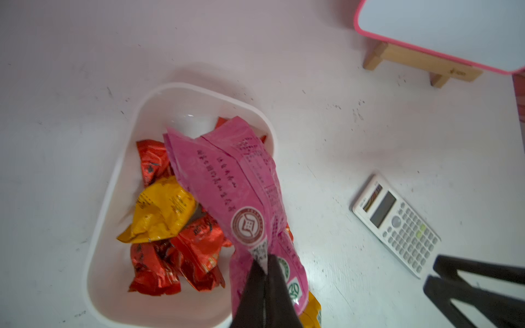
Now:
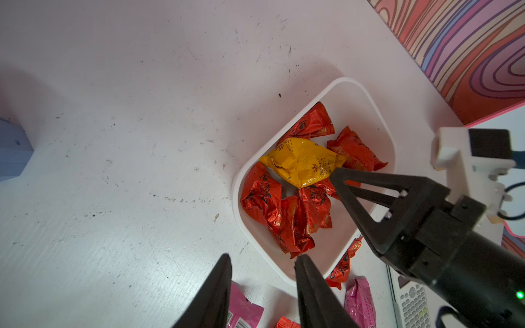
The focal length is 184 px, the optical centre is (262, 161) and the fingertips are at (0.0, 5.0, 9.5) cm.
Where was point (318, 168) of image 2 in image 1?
[176, 208]
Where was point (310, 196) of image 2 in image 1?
[195, 233]
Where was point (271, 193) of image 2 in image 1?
[146, 261]
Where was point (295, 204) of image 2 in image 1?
[179, 253]
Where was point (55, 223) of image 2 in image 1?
out of view
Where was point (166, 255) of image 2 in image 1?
out of view
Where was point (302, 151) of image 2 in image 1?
[159, 197]
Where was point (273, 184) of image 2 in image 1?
[145, 250]
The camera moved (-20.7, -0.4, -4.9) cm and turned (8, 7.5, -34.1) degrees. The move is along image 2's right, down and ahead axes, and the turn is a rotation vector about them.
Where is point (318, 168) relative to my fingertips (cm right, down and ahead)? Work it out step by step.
Match in image 1: (176, 208)
Lens distortion: small
Corrected for the turn = (176, 208) rotated by (-8, -7.5, 34.1) degrees = (122, 169)
Parallax in x = 122 − 318 = -196 px
Pixels from centre = 122 − 262 = -140 px
Depth = (focal length × move right − pixels from centre × move ahead) ÷ parallax = (184 × (-20.7) − (-140) × (-4.9)) ÷ (-196) = (-3808.8 − 686) ÷ (-196) = -4494.8 ÷ (-196) = 22.9 cm
Right of the camera = (x − centre x) × depth ÷ focal length = (318 − 262) × 22.9 ÷ 184 = 7.0 cm
Down from the camera = (y − centre y) × depth ÷ focal length = (168 − 161) × 22.9 ÷ 184 = 0.9 cm
From the fingertips = (right, down, depth) − fingertips = (7.0, 0.9, 22.9) − (0.0, 5.0, 9.5) = (7.0, -4.1, 13.4) cm
Would the fingertips close on that exact spot? no
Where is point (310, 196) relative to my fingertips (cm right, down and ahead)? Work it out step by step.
Match in image 1: (195, 233)
Lens distortion: small
Corrected for the turn = (195, 233) rotated by (-8, -7.5, 34.1) degrees = (122, 204)
Parallax in x = 122 − 310 = -188 px
Pixels from centre = 122 − 262 = -140 px
Depth = (focal length × move right − pixels from centre × move ahead) ÷ parallax = (184 × (-20.7) − (-140) × (-4.9)) ÷ (-188) = (-3808.8 − 686) ÷ (-188) = -4494.8 ÷ (-188) = 23.9 cm
Right of the camera ≈ 6.2 cm
Down from the camera ≈ 4.3 cm
From the fingertips = (right, down, depth) − fingertips = (6.2, 4.3, 23.9) − (0.0, 5.0, 9.5) = (6.2, -0.7, 14.4) cm
Would the fingertips close on that exact spot? no
